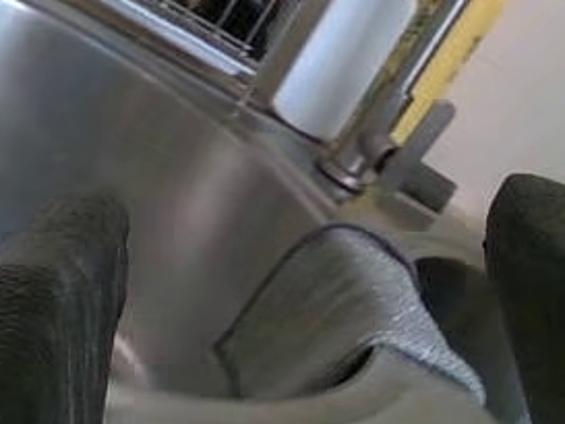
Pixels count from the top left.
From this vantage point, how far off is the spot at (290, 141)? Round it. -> 57 cm
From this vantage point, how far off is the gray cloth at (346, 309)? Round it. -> 39 cm
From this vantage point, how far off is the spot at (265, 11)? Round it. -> 57 cm
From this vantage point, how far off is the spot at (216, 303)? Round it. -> 48 cm
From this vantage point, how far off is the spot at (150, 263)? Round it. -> 52 cm
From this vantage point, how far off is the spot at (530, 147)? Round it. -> 69 cm
